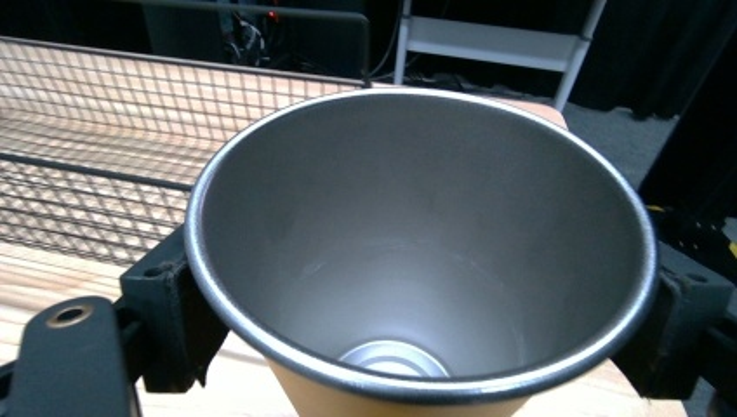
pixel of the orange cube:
Not in frame
